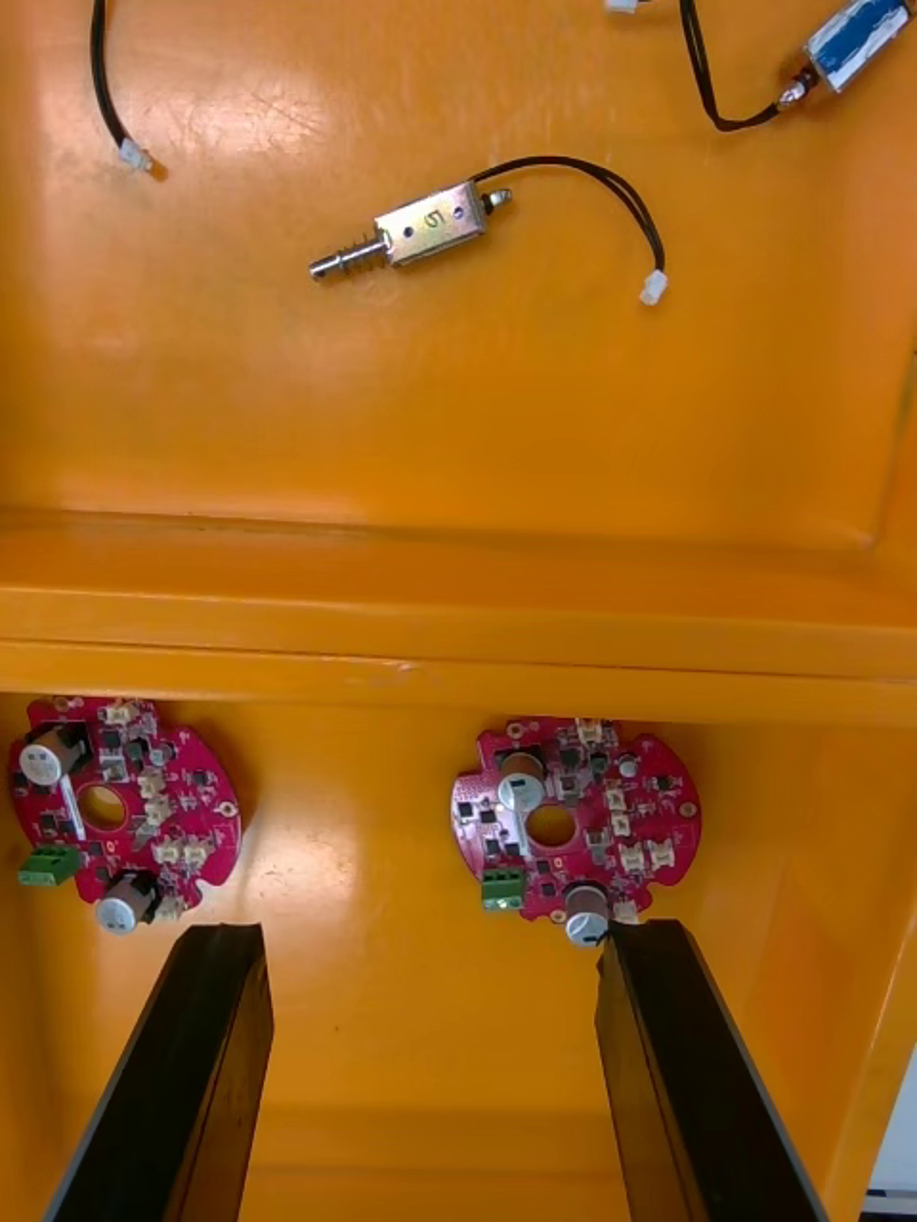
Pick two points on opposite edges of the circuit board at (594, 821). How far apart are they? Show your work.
True span ≈ 9.0 cm
Endpoints: (453, 821), (700, 821)
Span in the image = 700 - 453 = 247 px
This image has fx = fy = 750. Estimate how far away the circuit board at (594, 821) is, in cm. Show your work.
Depth = focal length · true span / span in the image = 750 · 9.0 / 247 = 27.3 cm
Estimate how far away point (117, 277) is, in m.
0.23
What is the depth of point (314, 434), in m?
0.24
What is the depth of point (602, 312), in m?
0.23
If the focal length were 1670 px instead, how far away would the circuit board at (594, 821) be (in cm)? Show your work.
Depth = focal length · true span / span in the image = 1670 · 9.0 / 247 = 60.9 cm
